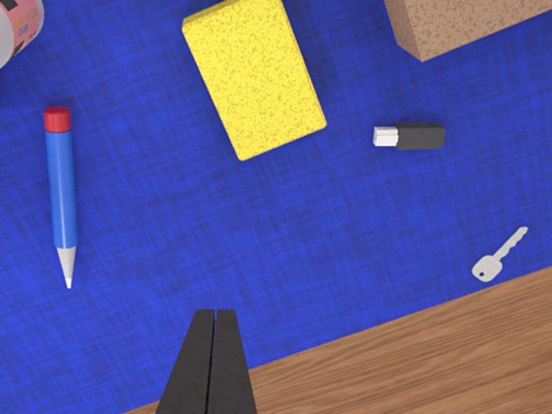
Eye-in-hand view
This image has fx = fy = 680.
Q1. Judge whether the key near 492,261 lies more than 10 inches away from the camera.
a: No b: Yes
A1. b

Q2. Figure out whether the sponge near 254,73 or the spot at pixel 393,280 is nearer the camera.
a: the sponge near 254,73 b: the spot at pixel 393,280
A2. a

Q3. How much distance separates the camera from the plug near 410,135?
a: 18.9 inches b: 10.5 inches
A3. a

Q4. What depth would a depth sensor at the camera report for the spot at pixel 260,282?
a: 9.8 inches b: 20.9 inches
A4. b

Q5. Say which is nearer to the lens: the marker near 62,185 or the spot at pixel 523,334.
a: the spot at pixel 523,334 b: the marker near 62,185
A5. b

Q6. Need depth of the spot at pixel 498,353 from the camera.
a: 11.8 inches b: 36.1 inches c: 20.7 inches d: 63.1 inches
A6. d

Q7. Do you think the spot at pixel 517,310 or the spot at pixel 159,141 is closer to the camera?
a: the spot at pixel 159,141 b: the spot at pixel 517,310
A7. a

Q8. camera to the spot at pixel 109,174 distance pls
a: 71.4 inches b: 36.8 inches c: 9.7 inches d: 18.9 inches
A8. d

